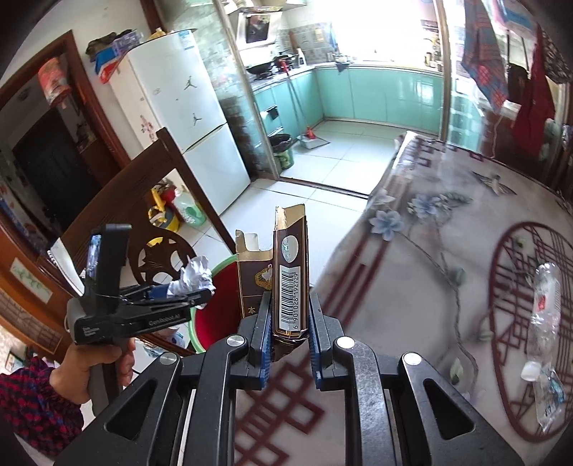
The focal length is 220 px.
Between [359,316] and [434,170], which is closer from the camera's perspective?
[359,316]

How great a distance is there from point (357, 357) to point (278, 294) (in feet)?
0.160

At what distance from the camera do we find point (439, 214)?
31.8cm

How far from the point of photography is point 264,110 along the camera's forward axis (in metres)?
1.701

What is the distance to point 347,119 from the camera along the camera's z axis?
2346mm

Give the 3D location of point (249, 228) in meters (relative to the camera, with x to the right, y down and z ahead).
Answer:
(-0.261, -0.095, 1.523)

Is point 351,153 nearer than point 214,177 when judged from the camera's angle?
No

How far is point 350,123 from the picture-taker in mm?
2318

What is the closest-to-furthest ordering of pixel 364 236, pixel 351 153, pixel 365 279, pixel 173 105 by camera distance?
pixel 365 279, pixel 364 236, pixel 173 105, pixel 351 153

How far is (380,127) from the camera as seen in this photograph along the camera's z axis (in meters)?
2.109

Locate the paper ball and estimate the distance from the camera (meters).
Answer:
(195, 276), 0.259 meters

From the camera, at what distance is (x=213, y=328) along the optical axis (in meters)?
0.449

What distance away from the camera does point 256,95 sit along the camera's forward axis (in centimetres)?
156.5

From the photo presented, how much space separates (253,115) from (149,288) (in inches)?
60.11

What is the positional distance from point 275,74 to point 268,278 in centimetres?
243.6

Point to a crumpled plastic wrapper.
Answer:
(550, 398)

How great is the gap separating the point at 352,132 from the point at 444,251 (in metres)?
2.263

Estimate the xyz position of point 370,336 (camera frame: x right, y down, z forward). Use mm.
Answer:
(99, 112, 233)

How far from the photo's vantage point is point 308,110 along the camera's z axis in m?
2.191

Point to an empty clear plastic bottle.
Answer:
[544, 308]

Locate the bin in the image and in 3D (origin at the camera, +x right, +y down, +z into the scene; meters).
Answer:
(211, 315), at (-0.169, 0.165, 0.456)
